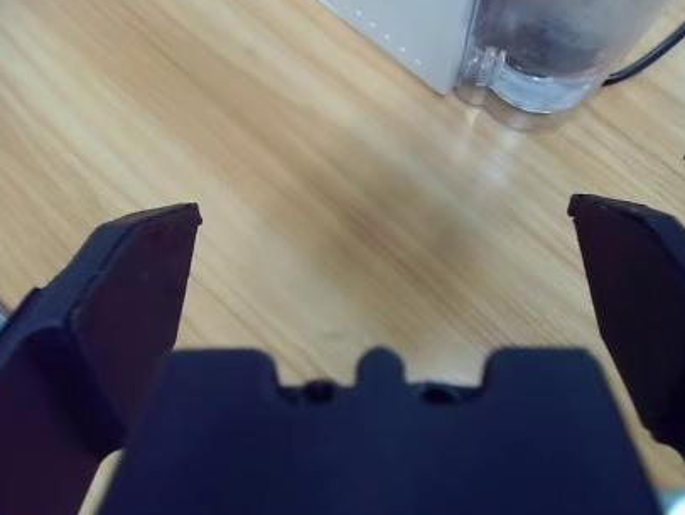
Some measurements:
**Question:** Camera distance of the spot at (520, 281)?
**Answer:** 27.9 cm

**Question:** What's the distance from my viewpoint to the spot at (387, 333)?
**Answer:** 28.3 cm

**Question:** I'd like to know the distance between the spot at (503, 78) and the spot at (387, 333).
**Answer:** 15.1 cm

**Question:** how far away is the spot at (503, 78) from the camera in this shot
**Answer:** 25.0 cm

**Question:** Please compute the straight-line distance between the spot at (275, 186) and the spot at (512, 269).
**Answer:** 14.7 cm

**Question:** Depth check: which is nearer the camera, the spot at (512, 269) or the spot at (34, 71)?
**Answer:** The spot at (512, 269)

